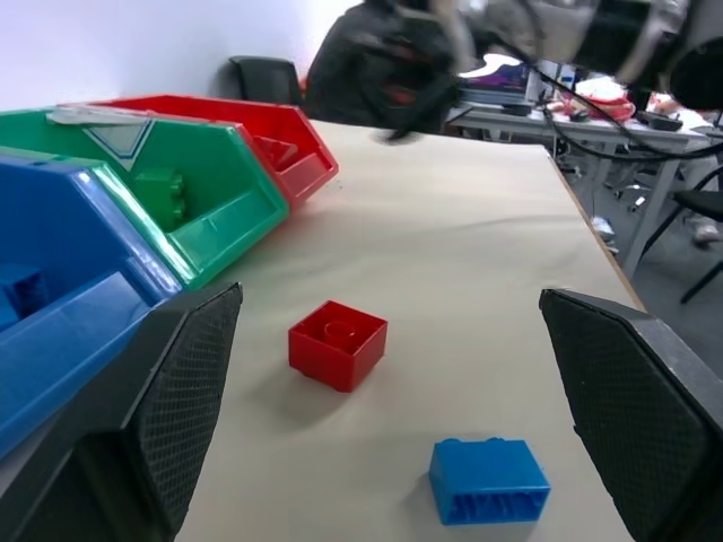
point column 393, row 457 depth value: 16.4 centimetres
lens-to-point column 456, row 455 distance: 14.6 centimetres
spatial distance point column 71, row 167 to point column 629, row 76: 36.0 centimetres
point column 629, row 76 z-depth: 32.1 centimetres
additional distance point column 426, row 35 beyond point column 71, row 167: 10.7 centimetres
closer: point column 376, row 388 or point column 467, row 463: point column 467, row 463
